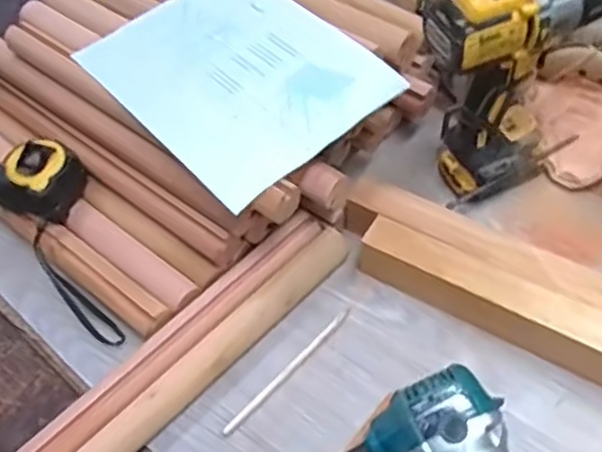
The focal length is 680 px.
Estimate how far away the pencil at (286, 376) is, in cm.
61.8
